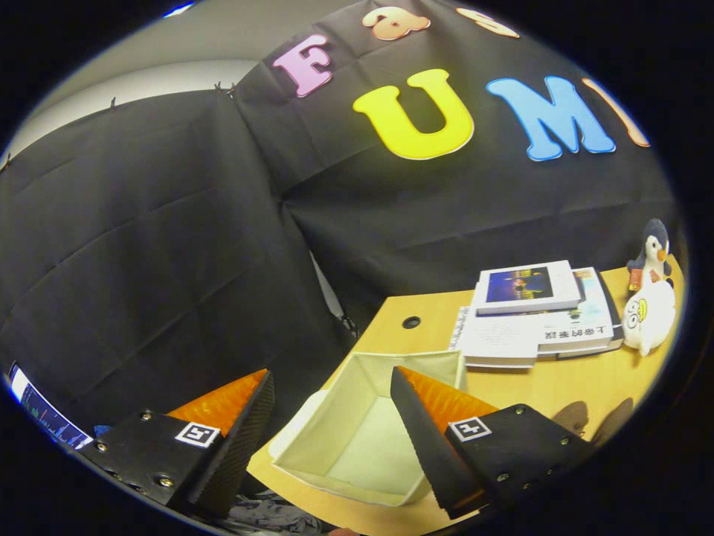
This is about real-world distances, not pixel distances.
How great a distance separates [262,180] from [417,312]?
2.611ft

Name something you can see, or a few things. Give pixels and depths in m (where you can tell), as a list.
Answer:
- storage box [361,439]: 0.340 m
- counter [562,383]
- white plush toy [650,316]
- penguin plush [651,257]

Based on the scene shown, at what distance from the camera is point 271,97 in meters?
0.721

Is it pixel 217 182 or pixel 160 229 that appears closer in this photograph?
pixel 160 229

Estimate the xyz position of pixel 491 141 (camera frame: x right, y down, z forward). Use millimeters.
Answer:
(384, -398, 510)

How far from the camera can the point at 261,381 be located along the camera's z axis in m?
0.113

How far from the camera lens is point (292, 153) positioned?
2.723 feet

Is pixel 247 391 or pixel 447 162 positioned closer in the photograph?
pixel 247 391

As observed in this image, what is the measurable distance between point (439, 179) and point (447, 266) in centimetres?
32.2

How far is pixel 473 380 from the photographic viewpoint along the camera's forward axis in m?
0.391

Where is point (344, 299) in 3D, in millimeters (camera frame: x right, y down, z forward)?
(-54, 163, 1090)

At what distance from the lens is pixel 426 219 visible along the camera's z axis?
73.6 centimetres

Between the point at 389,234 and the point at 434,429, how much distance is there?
78.0 centimetres

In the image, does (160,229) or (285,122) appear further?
(285,122)

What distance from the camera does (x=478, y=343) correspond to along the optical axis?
1.313 ft

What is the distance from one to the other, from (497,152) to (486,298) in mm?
456

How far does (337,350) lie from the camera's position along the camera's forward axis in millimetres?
1032

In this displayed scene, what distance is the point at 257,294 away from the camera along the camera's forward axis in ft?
2.597
